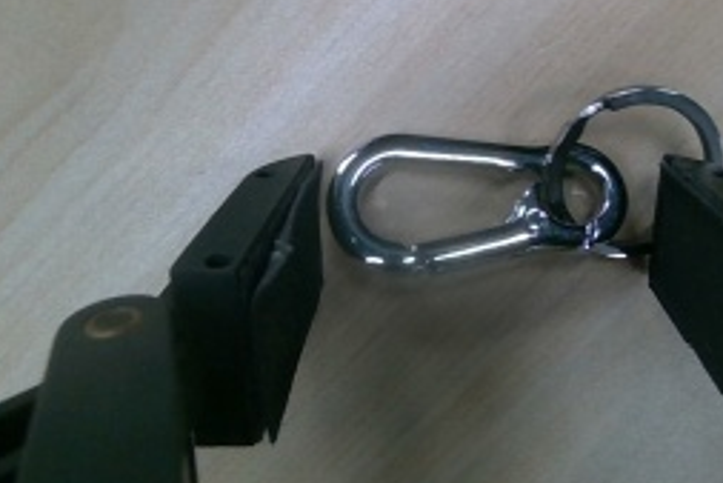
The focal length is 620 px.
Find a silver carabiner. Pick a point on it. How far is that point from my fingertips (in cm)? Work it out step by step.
Where the fingertips would meet: at (481, 201), depth ≈ 11.4 cm
Silver carabiner: at (535, 227), depth ≈ 10.8 cm
Ahead = object depth − fingertip depth = 10.8 − 11.4 = -0.6 cm
Right of the fingertips ≈ 0.9 cm
Down from the fingertips ≈ 0.4 cm
Total distance = √(ahead² + right² + down²) = √((-0.6)² + 0.9² + 0.4²) = 1.2 cm
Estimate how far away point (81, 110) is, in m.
0.107
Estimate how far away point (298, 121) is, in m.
0.108
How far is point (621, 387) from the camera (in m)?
0.111
